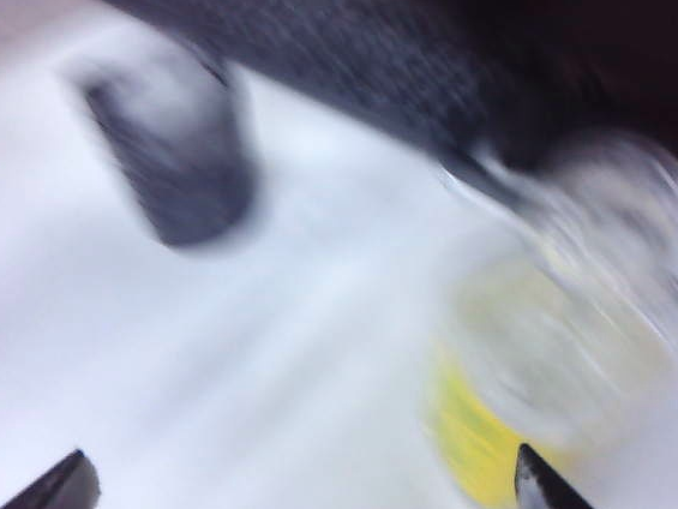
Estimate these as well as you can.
From the lens, the cup at 185,162 is about 28.4 cm away.
The extra depth of the spot at pixel 375,352 over the spot at pixel 63,490 is 19.5 cm.
The spot at pixel 628,408 lies at roughly 25.3 cm from the camera.
Depth-wise, of the spot at pixel 568,211 and the spot at pixel 244,407, the nearer is the spot at pixel 244,407.
